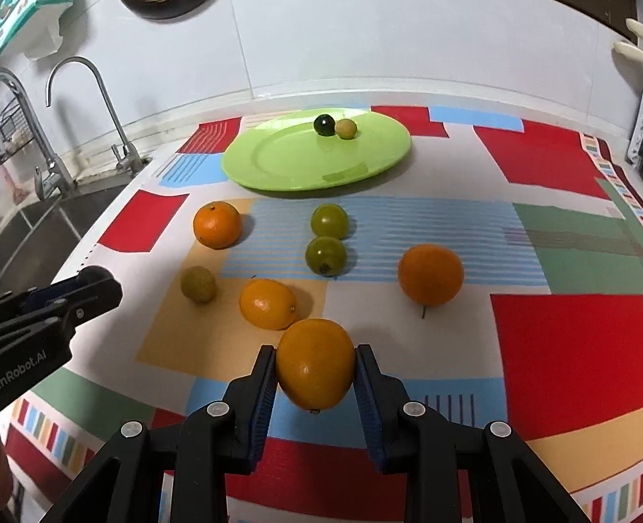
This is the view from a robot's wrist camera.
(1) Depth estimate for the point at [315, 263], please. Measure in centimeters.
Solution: 19.3 cm
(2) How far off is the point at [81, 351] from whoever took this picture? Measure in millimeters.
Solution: 179 mm
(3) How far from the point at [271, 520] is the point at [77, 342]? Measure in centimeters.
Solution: 21.6 cm
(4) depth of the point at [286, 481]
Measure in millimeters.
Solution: 116 mm
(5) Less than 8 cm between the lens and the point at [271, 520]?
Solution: no
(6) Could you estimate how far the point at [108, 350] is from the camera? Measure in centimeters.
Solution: 17.9 cm
